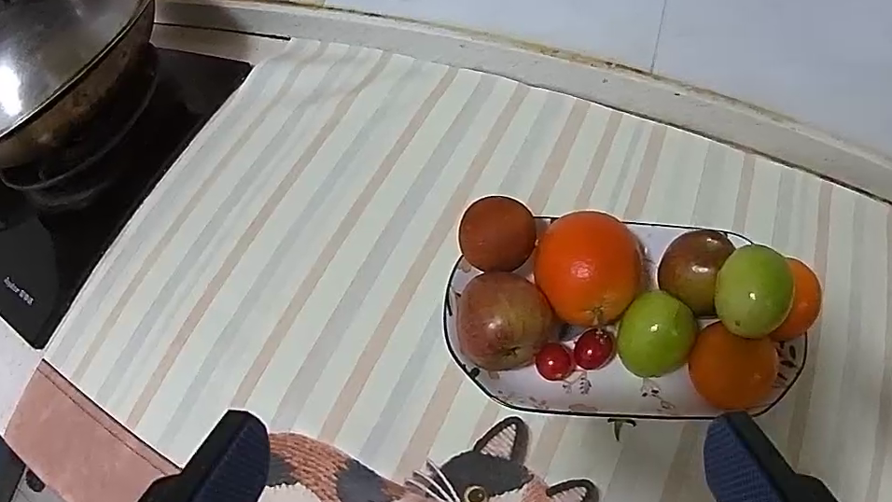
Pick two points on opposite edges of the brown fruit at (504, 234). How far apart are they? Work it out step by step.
Physical span ≈ 5.3 cm
Endpoints: (458, 234), (536, 234)
Span in pixels = 536 - 458 = 78 px
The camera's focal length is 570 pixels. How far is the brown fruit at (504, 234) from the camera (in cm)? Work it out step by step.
Depth = focal length × physical span / span in pixels = 570 × 5.3 / 78 = 38.7 cm
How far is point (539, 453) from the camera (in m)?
0.38
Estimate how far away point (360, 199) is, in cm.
49.7
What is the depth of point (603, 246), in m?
0.37
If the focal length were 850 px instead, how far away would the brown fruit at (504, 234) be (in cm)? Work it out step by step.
Depth = focal length × physical span / span in pixels = 850 × 5.3 / 78 = 57.8 cm
